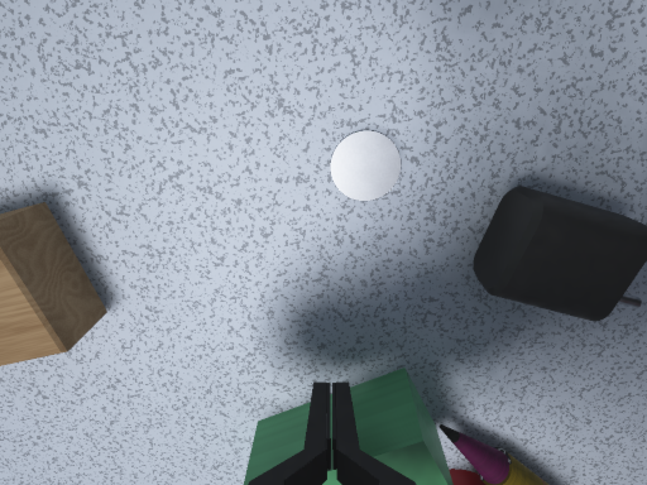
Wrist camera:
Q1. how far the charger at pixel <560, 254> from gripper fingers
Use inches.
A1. 3.7 in

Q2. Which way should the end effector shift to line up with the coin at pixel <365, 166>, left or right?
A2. Right

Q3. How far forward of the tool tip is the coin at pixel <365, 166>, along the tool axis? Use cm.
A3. 2.2 cm

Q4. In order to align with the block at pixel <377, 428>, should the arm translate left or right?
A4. Right

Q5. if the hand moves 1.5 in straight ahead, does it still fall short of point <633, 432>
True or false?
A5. False

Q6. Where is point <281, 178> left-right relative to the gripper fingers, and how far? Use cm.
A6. Left by 1.8 cm

